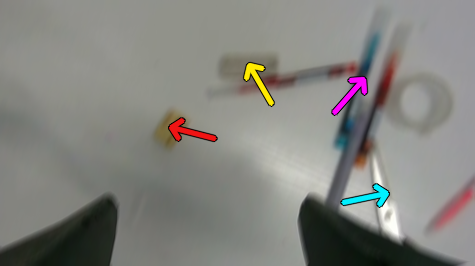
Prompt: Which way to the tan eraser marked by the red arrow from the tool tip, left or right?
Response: Left.

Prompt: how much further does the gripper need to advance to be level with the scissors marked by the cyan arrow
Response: About 110 millimetres.

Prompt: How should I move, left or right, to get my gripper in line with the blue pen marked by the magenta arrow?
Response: Right.

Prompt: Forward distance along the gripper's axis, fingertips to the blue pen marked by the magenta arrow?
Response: About 194 millimetres.

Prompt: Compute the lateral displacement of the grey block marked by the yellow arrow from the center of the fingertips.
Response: Right by 39 millimetres.

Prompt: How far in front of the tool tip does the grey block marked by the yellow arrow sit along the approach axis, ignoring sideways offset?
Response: About 206 millimetres.

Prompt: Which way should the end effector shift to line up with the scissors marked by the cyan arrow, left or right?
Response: Right.

